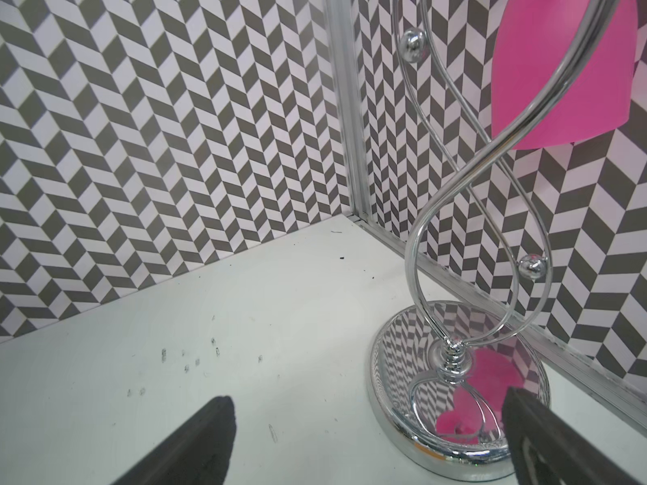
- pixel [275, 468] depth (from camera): 8.0 in.
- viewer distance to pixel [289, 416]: 9.3 in.
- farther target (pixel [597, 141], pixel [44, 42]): Pixel [44, 42].
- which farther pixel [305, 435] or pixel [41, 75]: Pixel [41, 75].
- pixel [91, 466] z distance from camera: 9.2 in.
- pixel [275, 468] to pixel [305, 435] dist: 1.2 in.
